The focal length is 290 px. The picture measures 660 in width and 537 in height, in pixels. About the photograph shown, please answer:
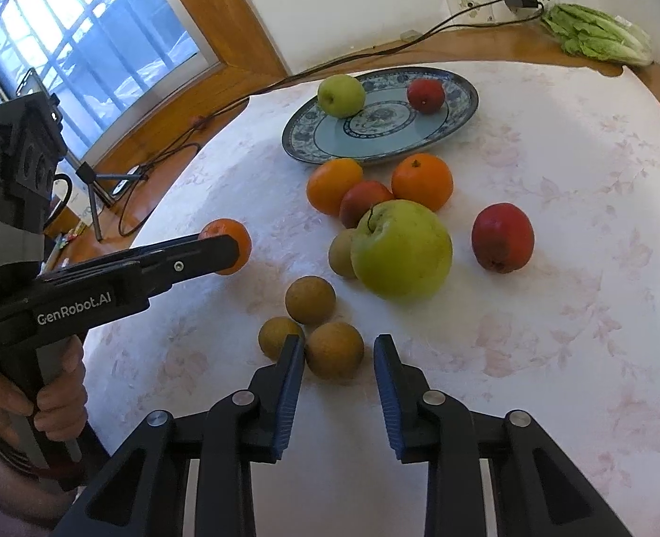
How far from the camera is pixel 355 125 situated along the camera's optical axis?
237 millimetres

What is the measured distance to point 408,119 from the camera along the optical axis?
0.215 metres

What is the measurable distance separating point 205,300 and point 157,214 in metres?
0.197

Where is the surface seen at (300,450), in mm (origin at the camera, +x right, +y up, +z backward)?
(-15, -85, -117)

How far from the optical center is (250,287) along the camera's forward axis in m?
0.183

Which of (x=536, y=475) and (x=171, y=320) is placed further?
(x=171, y=320)

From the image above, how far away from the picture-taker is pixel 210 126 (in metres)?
0.463

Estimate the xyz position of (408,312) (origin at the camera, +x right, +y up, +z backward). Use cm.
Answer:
(3.8, -2.1, -13.5)

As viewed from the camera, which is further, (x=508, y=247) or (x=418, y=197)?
(x=418, y=197)

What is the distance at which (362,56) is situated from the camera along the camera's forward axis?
37.6 centimetres

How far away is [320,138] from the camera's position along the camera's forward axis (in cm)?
24.3

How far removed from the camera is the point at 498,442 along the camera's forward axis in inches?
2.33

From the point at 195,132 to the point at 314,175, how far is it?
0.449m

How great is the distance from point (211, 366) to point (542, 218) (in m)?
0.213

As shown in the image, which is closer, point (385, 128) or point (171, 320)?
point (171, 320)

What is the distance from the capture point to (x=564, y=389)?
8.5cm

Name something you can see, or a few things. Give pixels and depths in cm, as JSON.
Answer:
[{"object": "small brown fruit", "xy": [334, 351], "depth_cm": 11.4}, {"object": "big green apple", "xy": [400, 248], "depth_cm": 10.6}]
